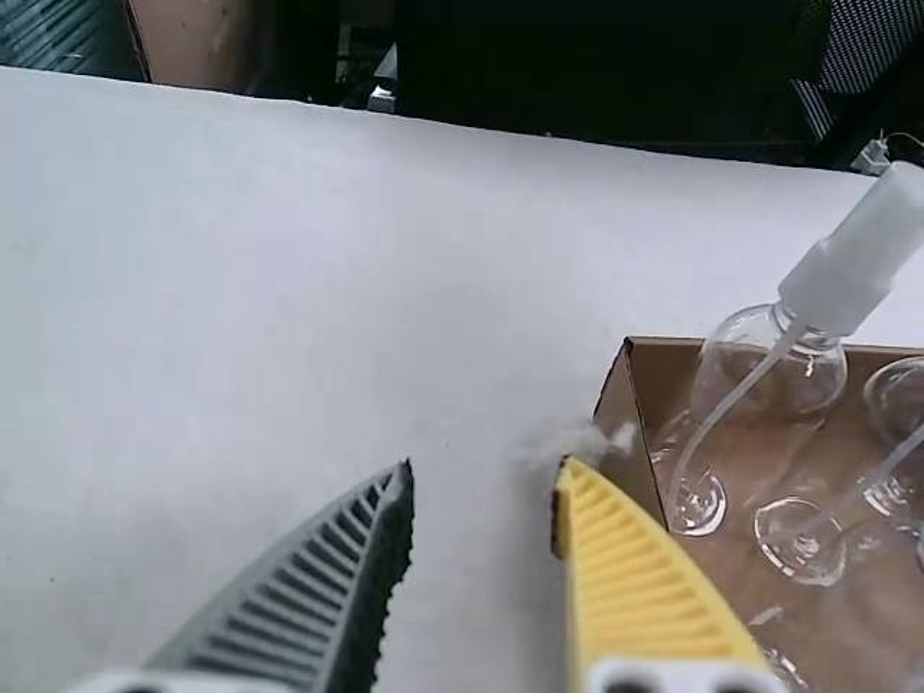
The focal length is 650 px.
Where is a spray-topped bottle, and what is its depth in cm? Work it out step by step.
Pixel: (771, 374)
Edges: (749, 308), (844, 391)
Apparent span = sqrt((844 - 749)^2 + (391 - 308)^2) = 126 px
Physical span: about 3.8 cm
Distance = focal length * physical span / apparent span = 650 * 3.8 / 126 = 19.6 cm
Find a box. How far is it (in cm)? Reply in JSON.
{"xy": [829, 631], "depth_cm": 23.4}
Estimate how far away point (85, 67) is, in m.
1.001
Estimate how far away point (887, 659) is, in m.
0.229
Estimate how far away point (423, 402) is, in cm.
28.3
